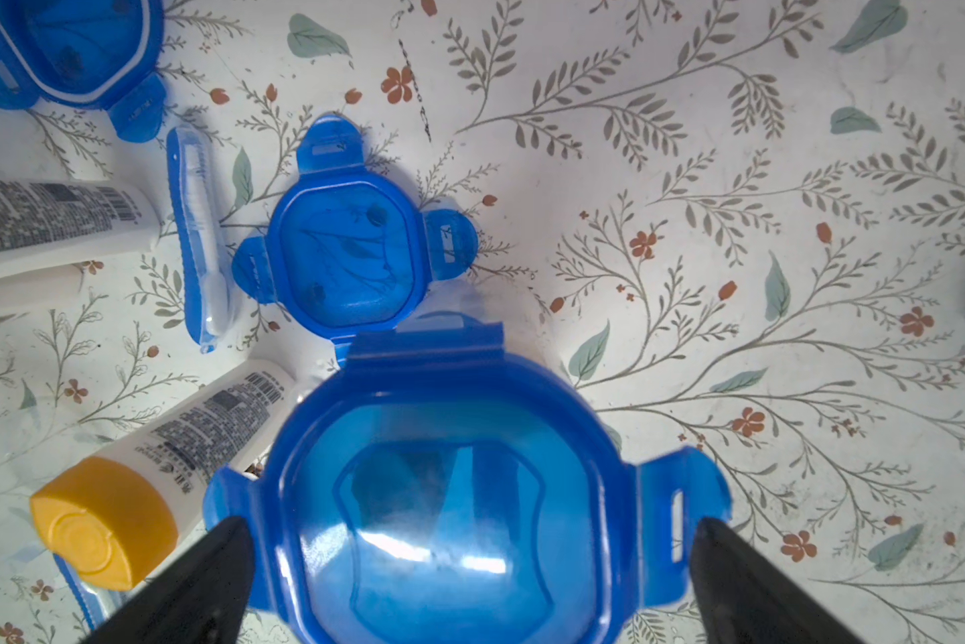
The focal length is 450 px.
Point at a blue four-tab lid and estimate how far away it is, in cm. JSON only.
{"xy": [351, 254], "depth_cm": 23.8}
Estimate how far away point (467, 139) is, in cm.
22.5
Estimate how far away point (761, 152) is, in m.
0.215
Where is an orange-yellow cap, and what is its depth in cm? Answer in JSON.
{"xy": [100, 514], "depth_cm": 14.0}
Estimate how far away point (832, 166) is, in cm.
21.4
